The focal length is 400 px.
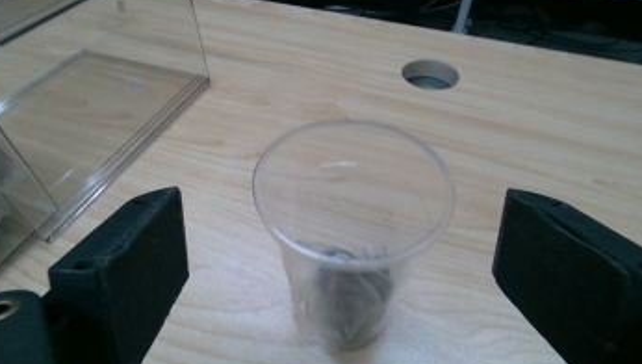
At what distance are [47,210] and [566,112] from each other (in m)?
0.377

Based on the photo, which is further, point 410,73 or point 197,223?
point 410,73

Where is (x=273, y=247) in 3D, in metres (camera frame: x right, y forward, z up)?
(-0.028, 0.235, -0.039)

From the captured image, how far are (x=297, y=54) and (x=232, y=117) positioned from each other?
0.109 m

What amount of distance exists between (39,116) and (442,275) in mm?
235

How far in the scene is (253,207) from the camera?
0.257 m

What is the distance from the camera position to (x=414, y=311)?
20.9 cm

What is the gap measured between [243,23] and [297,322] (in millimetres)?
343

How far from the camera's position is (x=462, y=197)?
264 millimetres

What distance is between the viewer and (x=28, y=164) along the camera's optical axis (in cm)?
21.2

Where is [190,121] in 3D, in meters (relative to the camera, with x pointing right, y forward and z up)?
(-0.104, 0.318, 0.048)

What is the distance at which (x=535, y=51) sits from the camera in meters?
0.393

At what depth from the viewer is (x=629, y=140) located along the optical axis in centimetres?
30.5

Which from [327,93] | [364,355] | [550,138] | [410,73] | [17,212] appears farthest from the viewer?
[410,73]

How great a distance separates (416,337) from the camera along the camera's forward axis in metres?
0.199

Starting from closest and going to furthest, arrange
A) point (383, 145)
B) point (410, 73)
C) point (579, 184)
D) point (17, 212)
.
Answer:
point (383, 145), point (17, 212), point (579, 184), point (410, 73)

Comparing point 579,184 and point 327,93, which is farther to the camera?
point 327,93

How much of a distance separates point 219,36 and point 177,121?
0.140 meters

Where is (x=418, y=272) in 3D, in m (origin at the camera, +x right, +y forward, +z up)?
(0.054, 0.225, -0.050)

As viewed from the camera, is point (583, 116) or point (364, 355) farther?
point (583, 116)

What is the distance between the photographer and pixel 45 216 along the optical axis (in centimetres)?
23.0

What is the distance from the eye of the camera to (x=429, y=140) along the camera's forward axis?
30.3cm

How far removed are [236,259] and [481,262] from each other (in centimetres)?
13.9
